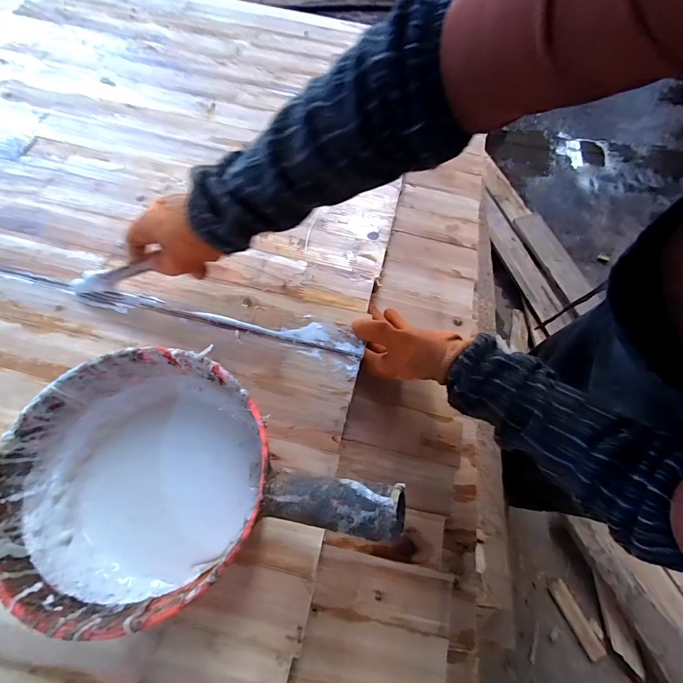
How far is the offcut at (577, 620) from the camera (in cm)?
95.1
